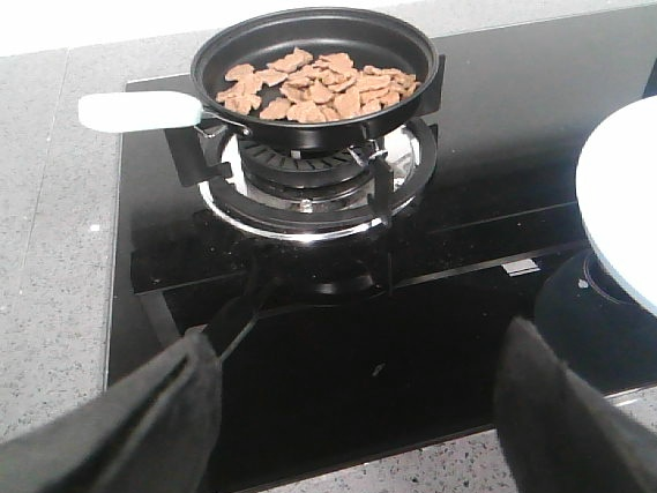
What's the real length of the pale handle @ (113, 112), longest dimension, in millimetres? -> Approximately 63 mm.
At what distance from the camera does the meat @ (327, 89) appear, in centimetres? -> Approximately 38.0 cm.
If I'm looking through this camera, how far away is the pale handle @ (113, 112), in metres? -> Approximately 0.286 m.
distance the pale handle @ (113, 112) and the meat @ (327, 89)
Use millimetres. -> Approximately 143 mm.
